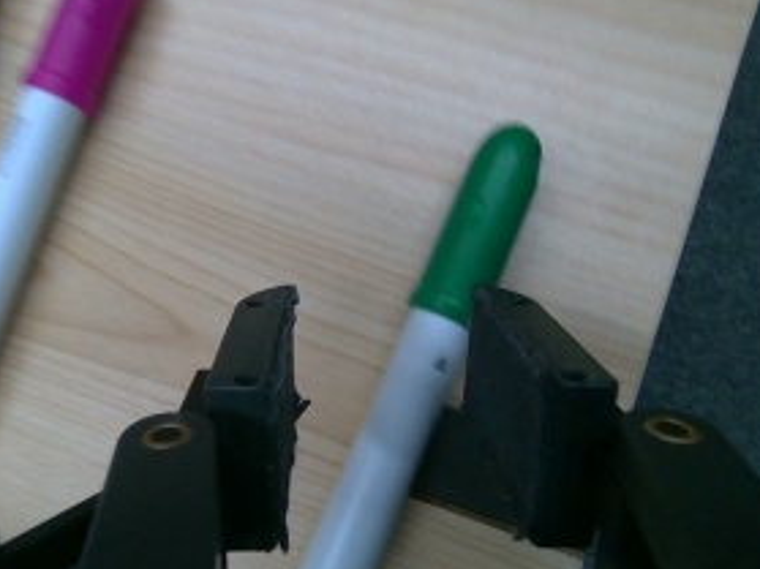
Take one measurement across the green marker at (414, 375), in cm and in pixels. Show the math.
True size ≈ 1.3 cm
Edge pixels: (391, 366), (447, 389)
Apparent size = sqrt((447 - 391)^2 + (389 - 366)^2) = 61 px
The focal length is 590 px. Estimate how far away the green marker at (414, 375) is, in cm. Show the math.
Depth = focal length * true size / apparent size = 590 * 1.3 / 61 = 12.6 cm
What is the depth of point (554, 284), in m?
0.139
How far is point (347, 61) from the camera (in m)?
0.151
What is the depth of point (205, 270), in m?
0.145
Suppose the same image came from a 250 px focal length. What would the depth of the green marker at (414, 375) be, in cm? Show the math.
Depth = focal length * true size / apparent size = 250 * 1.3 / 61 = 5.3 cm
